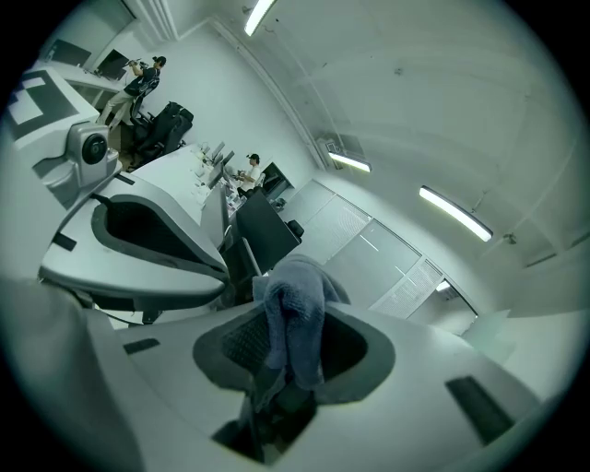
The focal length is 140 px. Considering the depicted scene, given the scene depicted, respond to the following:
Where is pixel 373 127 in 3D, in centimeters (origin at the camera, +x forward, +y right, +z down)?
(215.7, 159.2, -209.9)

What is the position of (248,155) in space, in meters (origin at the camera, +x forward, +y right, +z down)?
(3.081, -1.115, -1.910)

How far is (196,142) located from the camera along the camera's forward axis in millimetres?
2456

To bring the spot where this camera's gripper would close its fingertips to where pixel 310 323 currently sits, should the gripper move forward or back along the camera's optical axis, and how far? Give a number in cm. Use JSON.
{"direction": "back", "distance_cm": 3.7}

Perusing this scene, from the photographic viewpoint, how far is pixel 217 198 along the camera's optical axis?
862 millimetres

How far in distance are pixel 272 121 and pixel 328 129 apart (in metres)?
1.527

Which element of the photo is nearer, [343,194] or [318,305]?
[318,305]

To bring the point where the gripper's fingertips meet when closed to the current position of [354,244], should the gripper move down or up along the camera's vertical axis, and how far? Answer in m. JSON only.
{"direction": "down", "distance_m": 0.178}

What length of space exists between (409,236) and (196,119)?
4.903 m

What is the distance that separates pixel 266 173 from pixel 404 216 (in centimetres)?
357.4

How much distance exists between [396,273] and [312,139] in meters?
3.613

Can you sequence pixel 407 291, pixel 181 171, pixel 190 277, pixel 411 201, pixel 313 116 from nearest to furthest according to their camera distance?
pixel 190 277, pixel 181 171, pixel 407 291, pixel 411 201, pixel 313 116

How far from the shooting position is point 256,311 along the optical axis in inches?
3.22

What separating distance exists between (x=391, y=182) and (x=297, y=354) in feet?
11.808

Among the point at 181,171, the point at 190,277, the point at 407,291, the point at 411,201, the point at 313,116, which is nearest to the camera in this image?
the point at 190,277

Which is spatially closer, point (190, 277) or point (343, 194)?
point (190, 277)

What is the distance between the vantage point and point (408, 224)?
2.140 meters

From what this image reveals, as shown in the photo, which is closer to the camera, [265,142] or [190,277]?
[190,277]

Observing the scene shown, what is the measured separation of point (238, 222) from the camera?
0.854m

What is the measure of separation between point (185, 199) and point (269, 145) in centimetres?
307.2

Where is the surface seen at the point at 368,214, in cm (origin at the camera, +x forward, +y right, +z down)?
(269.0, 155.1, -38.8)

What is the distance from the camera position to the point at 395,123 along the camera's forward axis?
1.700 metres

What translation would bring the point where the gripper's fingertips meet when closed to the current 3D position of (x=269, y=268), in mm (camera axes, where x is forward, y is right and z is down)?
(436, -90, 90)

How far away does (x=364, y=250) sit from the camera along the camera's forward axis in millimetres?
2438

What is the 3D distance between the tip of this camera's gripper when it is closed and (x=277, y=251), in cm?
46.4

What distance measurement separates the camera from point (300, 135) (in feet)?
10.632

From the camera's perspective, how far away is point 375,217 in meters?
2.580
